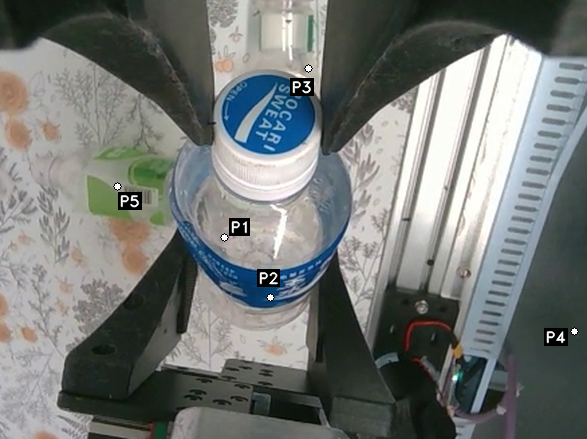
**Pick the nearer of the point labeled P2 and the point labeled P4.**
point labeled P2

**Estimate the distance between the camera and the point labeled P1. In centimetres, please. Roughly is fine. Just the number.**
16

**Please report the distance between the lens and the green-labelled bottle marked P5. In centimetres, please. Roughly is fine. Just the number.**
45

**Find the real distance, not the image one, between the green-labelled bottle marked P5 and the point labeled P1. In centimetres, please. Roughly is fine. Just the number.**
32

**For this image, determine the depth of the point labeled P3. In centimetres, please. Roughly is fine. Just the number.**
43

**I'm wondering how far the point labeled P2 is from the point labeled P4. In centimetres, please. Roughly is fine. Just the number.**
43

